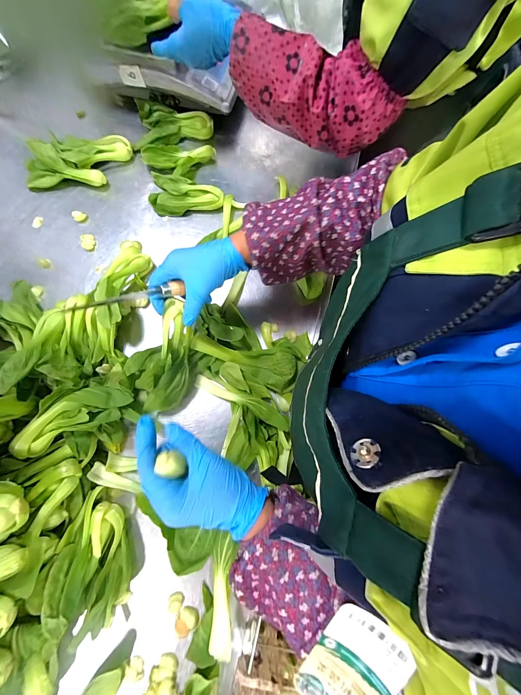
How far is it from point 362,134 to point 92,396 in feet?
1.81

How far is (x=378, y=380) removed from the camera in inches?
7.11

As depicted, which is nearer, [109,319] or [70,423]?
[70,423]

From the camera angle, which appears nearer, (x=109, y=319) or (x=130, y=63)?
(x=109, y=319)

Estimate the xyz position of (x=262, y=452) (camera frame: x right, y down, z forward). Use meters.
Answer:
(0.003, 0.157, 0.416)

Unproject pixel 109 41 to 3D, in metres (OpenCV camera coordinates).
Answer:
(-0.261, -0.528, 0.477)

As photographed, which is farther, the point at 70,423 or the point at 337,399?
the point at 70,423

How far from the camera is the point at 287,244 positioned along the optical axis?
1.151ft

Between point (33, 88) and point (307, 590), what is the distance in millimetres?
994

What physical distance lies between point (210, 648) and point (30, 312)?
1.888ft

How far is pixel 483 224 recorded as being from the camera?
0.490 feet

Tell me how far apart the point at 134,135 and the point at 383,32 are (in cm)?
52.8

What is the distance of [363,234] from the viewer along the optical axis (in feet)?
1.13

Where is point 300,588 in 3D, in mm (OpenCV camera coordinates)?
(34, 209, 240)

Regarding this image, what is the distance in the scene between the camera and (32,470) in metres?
0.39

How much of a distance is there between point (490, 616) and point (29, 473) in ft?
1.65

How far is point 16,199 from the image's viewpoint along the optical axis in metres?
0.56

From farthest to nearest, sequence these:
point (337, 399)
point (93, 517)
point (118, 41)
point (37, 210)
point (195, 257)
1. point (37, 210)
2. point (118, 41)
3. point (93, 517)
4. point (195, 257)
5. point (337, 399)

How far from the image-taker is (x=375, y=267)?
20.9 centimetres

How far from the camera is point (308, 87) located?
0.40m

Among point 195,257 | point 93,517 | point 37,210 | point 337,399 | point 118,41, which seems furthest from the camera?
point 37,210

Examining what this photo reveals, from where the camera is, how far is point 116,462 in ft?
1.40

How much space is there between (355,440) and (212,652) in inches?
16.89
